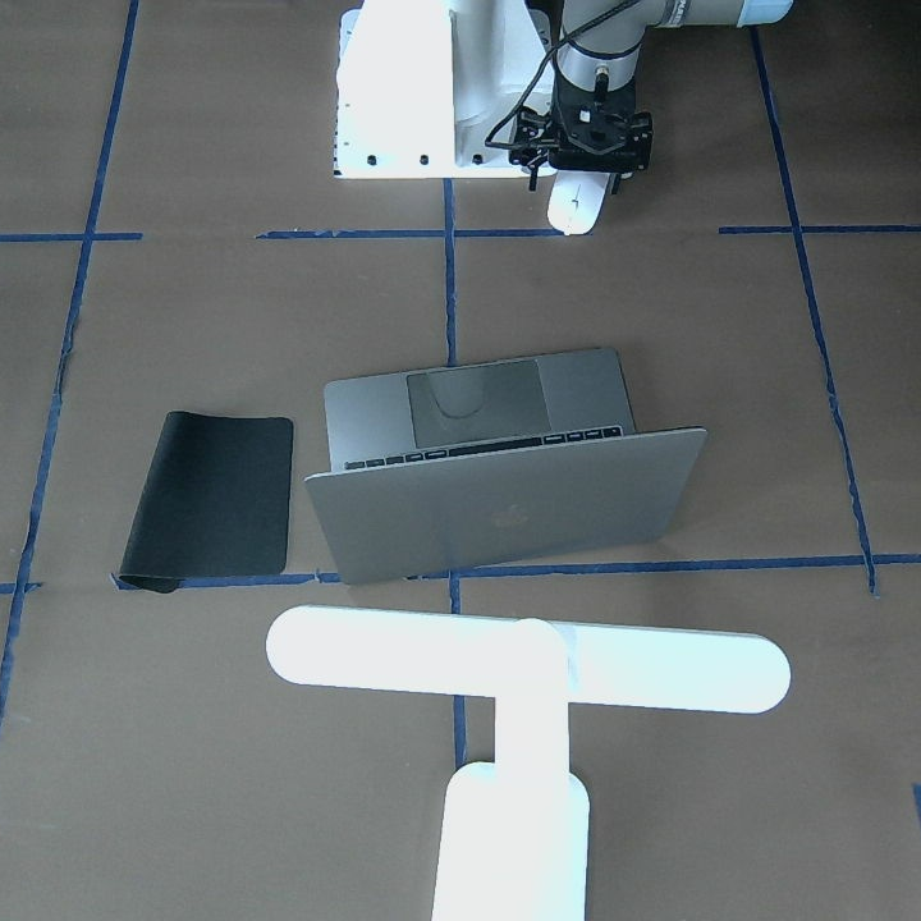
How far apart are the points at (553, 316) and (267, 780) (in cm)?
54.2
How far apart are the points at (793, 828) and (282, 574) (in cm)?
50.7
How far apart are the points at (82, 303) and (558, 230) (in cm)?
51.9
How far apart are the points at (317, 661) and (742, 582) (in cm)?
50.1
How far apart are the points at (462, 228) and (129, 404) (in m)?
0.406
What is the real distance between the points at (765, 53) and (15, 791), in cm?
116.1
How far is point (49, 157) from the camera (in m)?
1.016
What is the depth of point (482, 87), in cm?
102.2
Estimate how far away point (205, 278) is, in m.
0.962
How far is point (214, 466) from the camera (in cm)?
86.7
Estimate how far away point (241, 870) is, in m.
0.725
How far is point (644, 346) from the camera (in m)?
0.950
